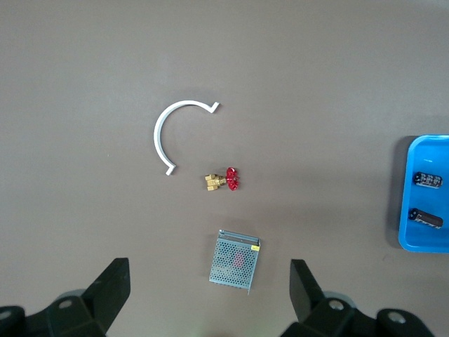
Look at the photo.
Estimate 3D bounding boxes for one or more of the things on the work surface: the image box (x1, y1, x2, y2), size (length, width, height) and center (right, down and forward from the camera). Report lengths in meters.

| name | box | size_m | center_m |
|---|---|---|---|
| white curved plastic part | [154, 100, 220, 176] | [0.193, 0.095, 0.023] | [-0.106, -0.090, 0.621] |

